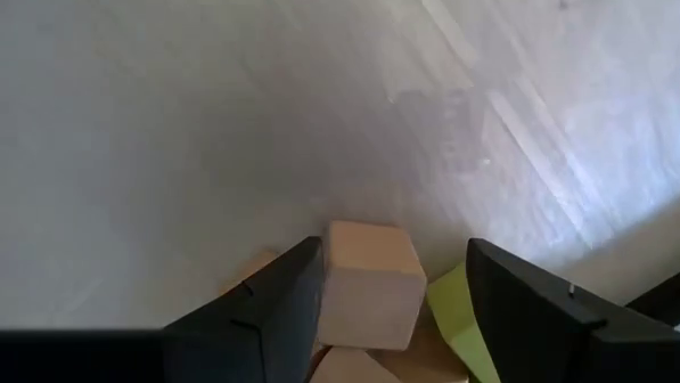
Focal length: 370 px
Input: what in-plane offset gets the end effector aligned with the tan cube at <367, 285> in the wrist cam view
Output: Needs 0.9 cm to the left and 1.0 cm down to point at the tan cube at <367, 285>.
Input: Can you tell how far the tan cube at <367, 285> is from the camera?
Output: The camera is 11.0 cm from the tan cube at <367, 285>.
